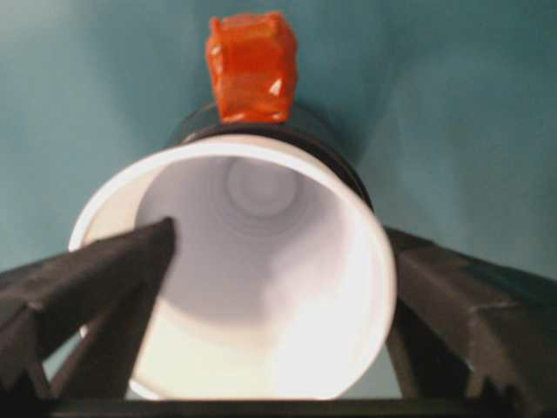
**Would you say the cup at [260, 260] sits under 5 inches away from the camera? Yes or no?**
No

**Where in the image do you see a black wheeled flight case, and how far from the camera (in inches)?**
Black wheeled flight case not visible

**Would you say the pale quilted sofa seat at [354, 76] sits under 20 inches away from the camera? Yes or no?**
Not in view

